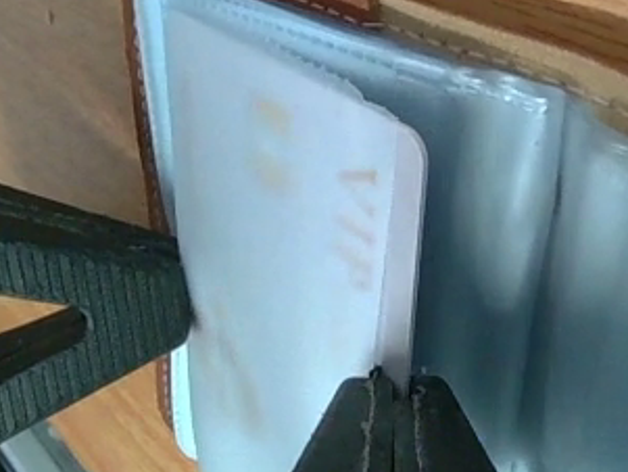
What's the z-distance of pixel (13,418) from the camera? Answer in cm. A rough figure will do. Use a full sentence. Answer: Relative to the camera, pixel (13,418) sits at a depth of 13cm.
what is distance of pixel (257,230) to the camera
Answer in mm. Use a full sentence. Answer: Measured from the camera, pixel (257,230) is 112mm away.
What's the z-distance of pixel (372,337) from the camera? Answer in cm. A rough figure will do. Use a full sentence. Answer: Pixel (372,337) lies at roughly 10cm from the camera.
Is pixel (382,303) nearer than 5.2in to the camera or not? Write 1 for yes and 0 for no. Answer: 1
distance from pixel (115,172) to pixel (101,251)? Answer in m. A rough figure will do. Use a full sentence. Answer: Measured in 3D, the distance from pixel (115,172) to pixel (101,251) is 0.04m.
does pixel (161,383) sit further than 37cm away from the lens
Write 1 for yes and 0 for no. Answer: 0
